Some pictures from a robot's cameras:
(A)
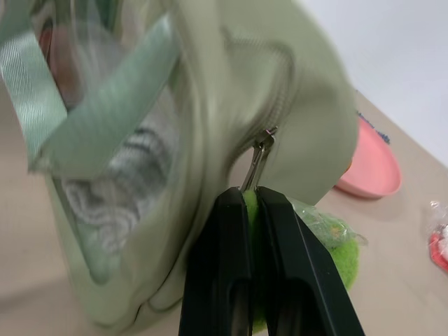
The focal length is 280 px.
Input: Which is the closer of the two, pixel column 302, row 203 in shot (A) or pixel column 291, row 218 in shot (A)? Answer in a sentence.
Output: Between pixel column 291, row 218 in shot (A) and pixel column 302, row 203 in shot (A), the nearer to the camera turns out to be pixel column 291, row 218 in shot (A).
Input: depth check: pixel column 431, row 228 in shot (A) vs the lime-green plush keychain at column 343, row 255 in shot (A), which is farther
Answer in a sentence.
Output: Of pixel column 431, row 228 in shot (A) and the lime-green plush keychain at column 343, row 255 in shot (A), the one with the larger depth is pixel column 431, row 228 in shot (A).
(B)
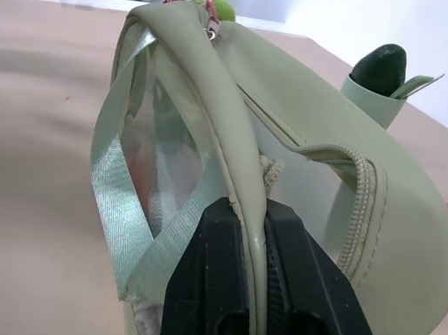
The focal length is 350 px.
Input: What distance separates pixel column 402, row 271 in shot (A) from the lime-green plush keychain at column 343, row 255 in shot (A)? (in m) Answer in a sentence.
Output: The vector from pixel column 402, row 271 in shot (A) to the lime-green plush keychain at column 343, row 255 in shot (A) has a length of 0.274 m.
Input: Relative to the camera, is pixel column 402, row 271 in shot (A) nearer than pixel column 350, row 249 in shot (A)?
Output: No.
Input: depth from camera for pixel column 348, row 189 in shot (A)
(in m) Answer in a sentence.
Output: Pixel column 348, row 189 in shot (A) is at a depth of 0.335 m.
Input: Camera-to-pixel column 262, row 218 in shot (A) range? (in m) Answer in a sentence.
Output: As far as I can tell, pixel column 262, row 218 in shot (A) is 0.074 m from the camera.
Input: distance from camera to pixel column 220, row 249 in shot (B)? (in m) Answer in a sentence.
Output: Pixel column 220, row 249 in shot (B) appears at a camera distance of 0.068 m.
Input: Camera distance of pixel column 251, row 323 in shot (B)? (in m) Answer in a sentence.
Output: The distance between the lens and pixel column 251, row 323 in shot (B) is 0.071 m.
